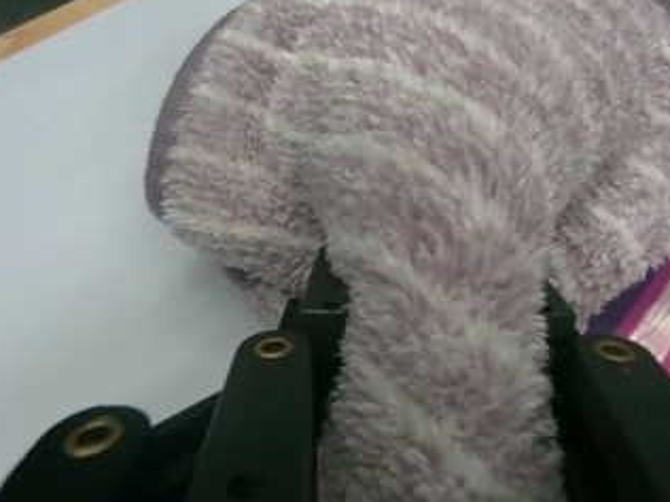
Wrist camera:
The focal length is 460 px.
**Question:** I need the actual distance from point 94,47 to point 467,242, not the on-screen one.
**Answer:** ~17.2 cm

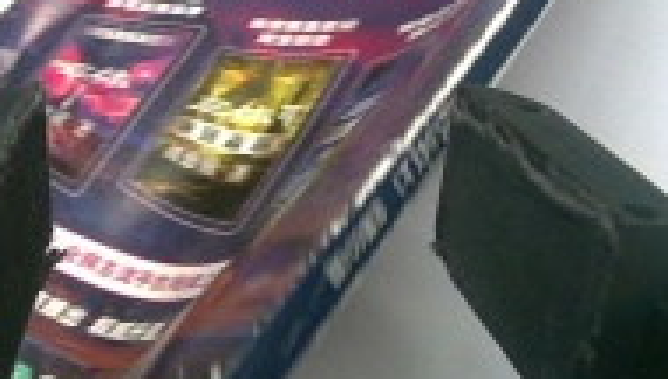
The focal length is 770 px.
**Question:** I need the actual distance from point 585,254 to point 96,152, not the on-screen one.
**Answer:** ~14.5 cm

